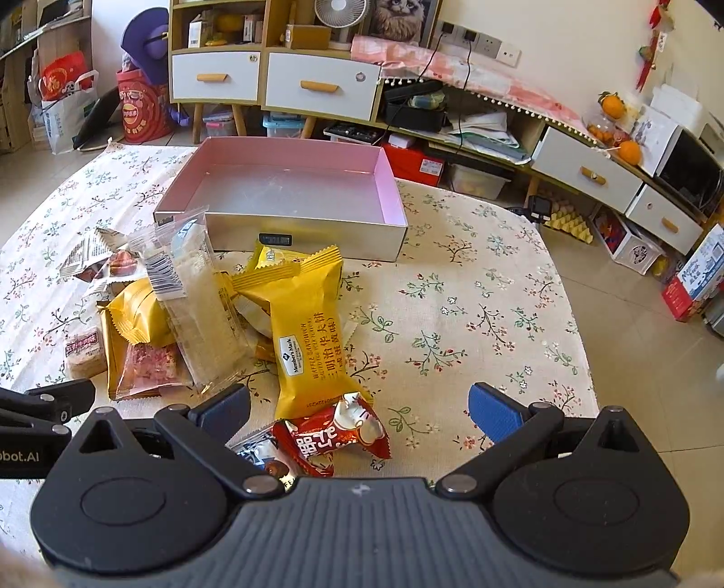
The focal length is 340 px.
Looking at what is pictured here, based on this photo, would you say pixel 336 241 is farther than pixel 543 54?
No

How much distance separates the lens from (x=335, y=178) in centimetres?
43.8

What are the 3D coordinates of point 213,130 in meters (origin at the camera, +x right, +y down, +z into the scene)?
(-0.564, -0.689, 1.095)

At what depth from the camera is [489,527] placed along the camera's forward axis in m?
0.043

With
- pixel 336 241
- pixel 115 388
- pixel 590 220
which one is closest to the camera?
pixel 115 388

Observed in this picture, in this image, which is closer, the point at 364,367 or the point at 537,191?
the point at 364,367

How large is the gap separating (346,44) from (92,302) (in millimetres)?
1089

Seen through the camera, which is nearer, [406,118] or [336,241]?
[336,241]

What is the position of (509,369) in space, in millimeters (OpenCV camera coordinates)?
(139, 57, 286)

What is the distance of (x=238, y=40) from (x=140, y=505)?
1374 millimetres

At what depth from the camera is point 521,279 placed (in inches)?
14.78

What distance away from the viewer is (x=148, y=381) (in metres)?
0.197

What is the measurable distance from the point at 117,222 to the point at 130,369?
0.246m

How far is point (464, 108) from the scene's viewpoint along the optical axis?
954mm

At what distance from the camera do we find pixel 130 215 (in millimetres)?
341

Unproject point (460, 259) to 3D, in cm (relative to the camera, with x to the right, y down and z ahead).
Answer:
(11.8, -5.6, 37.7)

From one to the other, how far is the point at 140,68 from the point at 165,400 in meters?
1.411

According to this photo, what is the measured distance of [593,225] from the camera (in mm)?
1264

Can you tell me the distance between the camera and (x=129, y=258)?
0.732 feet

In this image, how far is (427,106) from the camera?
0.888 meters

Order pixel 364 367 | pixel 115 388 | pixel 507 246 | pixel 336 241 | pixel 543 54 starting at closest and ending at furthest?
1. pixel 115 388
2. pixel 364 367
3. pixel 336 241
4. pixel 507 246
5. pixel 543 54

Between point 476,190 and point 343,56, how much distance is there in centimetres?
66.2

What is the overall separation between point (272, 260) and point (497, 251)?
28.2 cm
